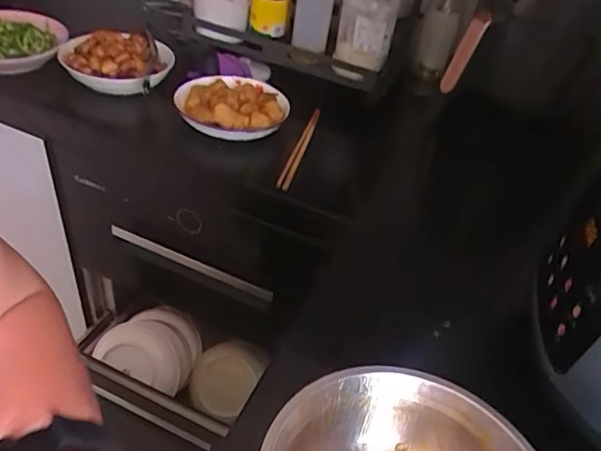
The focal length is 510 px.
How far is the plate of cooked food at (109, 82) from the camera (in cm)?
92.3
